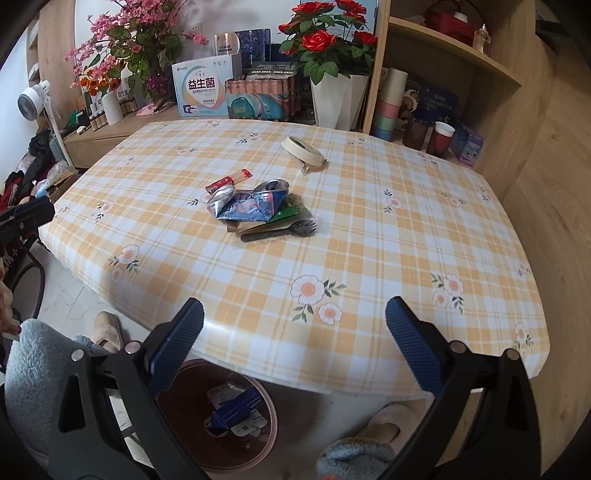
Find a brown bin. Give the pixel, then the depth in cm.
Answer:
(194, 412), 42.1 cm

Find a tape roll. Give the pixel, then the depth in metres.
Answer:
(303, 150), 0.385 metres

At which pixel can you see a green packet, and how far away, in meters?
[292,212], 0.320 meters

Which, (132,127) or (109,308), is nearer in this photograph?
(109,308)

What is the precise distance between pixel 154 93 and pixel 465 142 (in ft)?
4.441

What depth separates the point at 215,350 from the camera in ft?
0.709

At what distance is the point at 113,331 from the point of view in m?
0.556

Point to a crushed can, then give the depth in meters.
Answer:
[248, 201], 0.327 meters

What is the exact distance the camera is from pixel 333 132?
0.560m

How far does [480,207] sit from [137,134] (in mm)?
1037

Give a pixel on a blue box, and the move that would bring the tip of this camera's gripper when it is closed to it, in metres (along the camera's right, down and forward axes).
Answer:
[236, 404], offset (-0.119, 0.302, 0.226)

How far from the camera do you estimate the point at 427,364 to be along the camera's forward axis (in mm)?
65

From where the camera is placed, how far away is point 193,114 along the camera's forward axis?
73.1cm

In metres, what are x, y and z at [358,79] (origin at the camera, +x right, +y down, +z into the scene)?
(0.164, -0.416, 0.479)

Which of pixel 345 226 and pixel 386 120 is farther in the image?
pixel 386 120

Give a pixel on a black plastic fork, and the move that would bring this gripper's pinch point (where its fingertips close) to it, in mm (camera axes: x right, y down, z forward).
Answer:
[281,231], offset (-21, -44, 186)

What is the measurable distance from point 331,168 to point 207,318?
349 mm

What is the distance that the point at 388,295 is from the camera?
257 mm

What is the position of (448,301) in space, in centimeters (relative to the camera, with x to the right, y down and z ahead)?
(20.8, 8.8, 24.9)

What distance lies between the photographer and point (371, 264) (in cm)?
28.7

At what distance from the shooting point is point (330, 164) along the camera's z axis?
445 millimetres

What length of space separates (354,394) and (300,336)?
0.091 m

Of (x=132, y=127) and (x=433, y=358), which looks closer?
(x=433, y=358)
